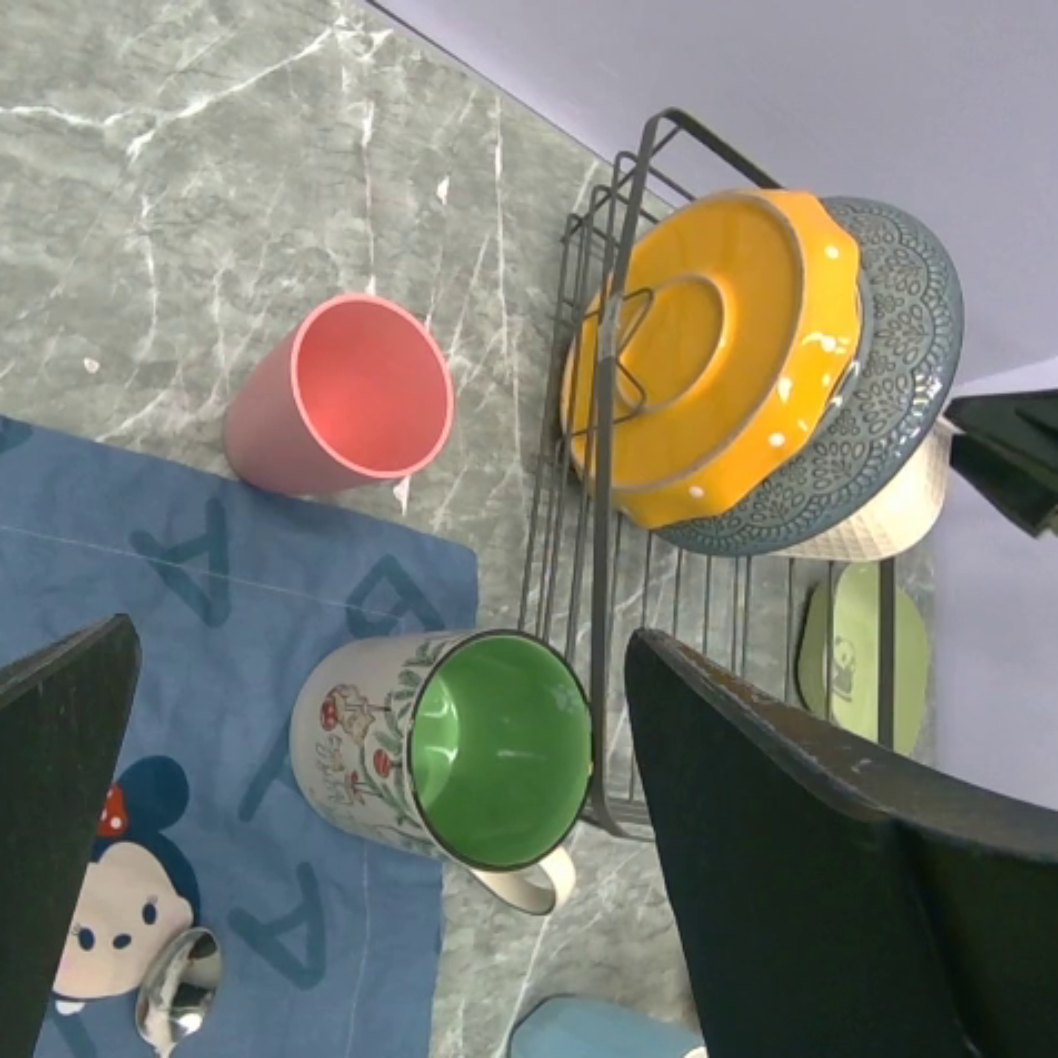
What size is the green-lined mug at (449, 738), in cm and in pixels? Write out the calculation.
Actual size ~ 14.1 cm
Edges: (310, 675), (584, 799)
Apparent size = sqrt((584 - 310)**2 + (799 - 675)**2) = 301 px
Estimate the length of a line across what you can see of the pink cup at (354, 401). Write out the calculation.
Actual size ~ 10.9 cm
Edges: (263, 488), (428, 332)
Apparent size = sqrt((428 - 263)**2 + (488 - 332)**2) = 227 px
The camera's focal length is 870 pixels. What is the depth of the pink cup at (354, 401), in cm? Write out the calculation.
Distance from the camera = focal length * actual size / apparent size = 870 * 10.9 / 227 = 41.8 cm
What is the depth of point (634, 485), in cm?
46.9
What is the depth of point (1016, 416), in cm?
49.8
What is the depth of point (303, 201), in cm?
47.9
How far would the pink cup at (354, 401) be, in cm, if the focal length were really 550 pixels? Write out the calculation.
Distance from the camera = focal length * actual size / apparent size = 550 * 10.9 / 227 = 26.4 cm
